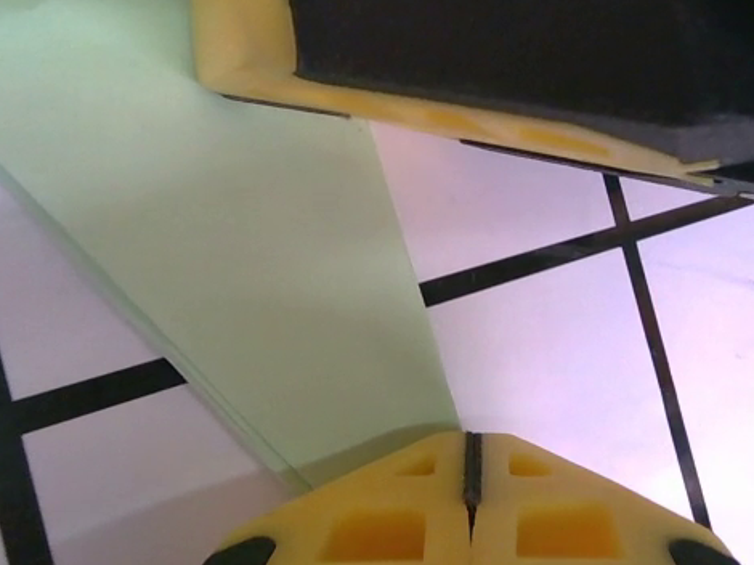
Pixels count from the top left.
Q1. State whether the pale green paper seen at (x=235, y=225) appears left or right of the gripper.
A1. left

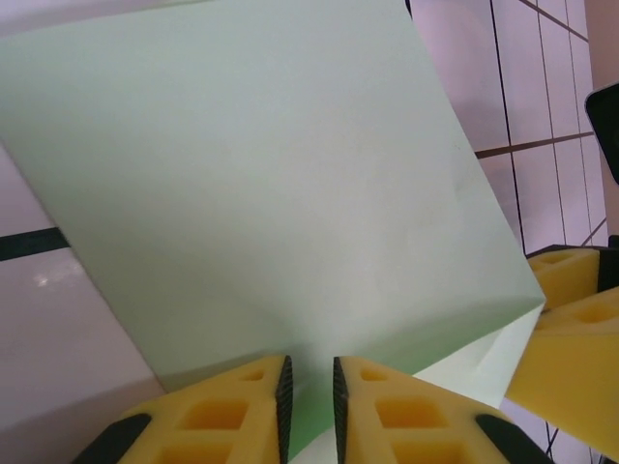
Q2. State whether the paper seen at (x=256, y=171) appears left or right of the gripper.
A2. left

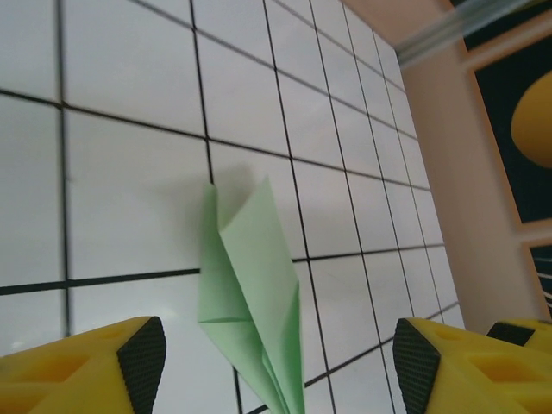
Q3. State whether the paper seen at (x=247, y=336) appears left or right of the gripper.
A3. left

